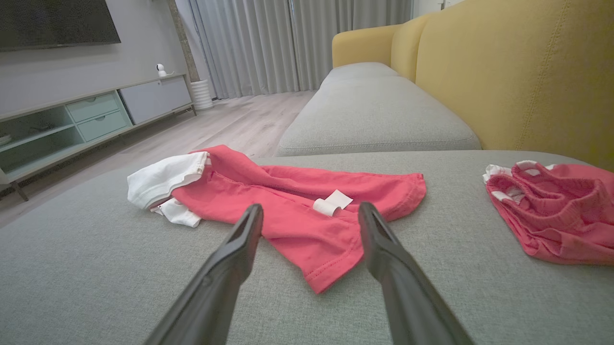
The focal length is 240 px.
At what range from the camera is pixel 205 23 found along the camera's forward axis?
3413mm

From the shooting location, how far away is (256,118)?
244.8 centimetres

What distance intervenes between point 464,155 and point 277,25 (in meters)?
3.71

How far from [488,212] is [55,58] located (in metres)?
2.92

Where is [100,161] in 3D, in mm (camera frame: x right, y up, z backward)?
(-1694, 251, -1881)

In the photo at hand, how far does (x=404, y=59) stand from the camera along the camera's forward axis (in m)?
1.62

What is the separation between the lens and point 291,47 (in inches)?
133.28

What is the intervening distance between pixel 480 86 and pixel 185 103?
2967 mm

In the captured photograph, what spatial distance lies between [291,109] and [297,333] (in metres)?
2.63

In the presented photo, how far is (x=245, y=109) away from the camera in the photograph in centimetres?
293.7

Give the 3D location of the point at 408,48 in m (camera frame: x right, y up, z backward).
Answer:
(0.654, 0.930, -1.502)

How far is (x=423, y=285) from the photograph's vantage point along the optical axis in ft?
0.21

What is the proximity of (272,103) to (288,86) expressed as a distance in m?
0.86

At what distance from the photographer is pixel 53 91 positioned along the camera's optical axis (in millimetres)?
1791

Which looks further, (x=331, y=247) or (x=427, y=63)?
(x=427, y=63)

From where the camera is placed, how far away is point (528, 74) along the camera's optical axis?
1.484 ft

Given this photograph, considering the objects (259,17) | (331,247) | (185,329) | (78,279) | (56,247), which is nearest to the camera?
(185,329)

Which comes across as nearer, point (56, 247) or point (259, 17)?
point (56, 247)

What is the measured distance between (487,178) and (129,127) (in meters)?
2.62

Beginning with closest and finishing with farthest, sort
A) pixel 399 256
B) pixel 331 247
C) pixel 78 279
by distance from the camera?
1. pixel 399 256
2. pixel 331 247
3. pixel 78 279

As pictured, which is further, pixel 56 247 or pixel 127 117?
pixel 127 117

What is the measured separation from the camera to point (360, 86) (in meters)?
1.11

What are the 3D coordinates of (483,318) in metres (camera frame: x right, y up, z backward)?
(0.134, -0.097, -0.174)
